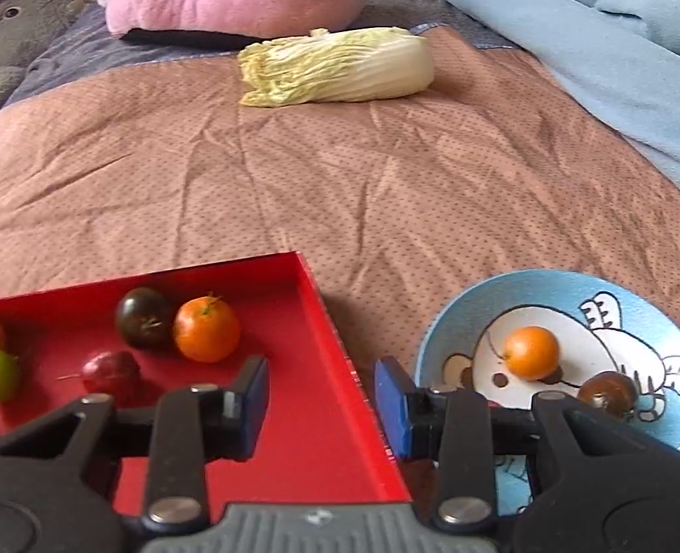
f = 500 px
How far does the camera sit from the spot at (x=294, y=15)? A rough figure will do. Tell me briefly.
Answer:
Approximately 0.53 metres.
How far does the camera sit from the spot at (x=399, y=183)? A rough figure will do. Tell me briefly.
Answer:
Approximately 0.40 metres.
How far does the camera sit from the spot at (x=659, y=350)? A rough figure will do. Tell me briefly.
Answer:
Approximately 0.29 metres.
How far does the camera sit from the spot at (x=635, y=379)? A rough figure will do. Tell me briefly.
Answer:
Approximately 0.29 metres.
How far does the camera sit from the spot at (x=130, y=149)? A rough figure will do. Tell me briefly.
Answer:
Approximately 0.42 metres.
How far does the camera sit from the spot at (x=519, y=131)? A rough figure will do. Tell me briefly.
Answer:
Approximately 0.48 metres.
distance camera the spot at (x=155, y=443)
A rough figure will do. Tell me briefly.
Answer:
Roughly 0.08 metres.
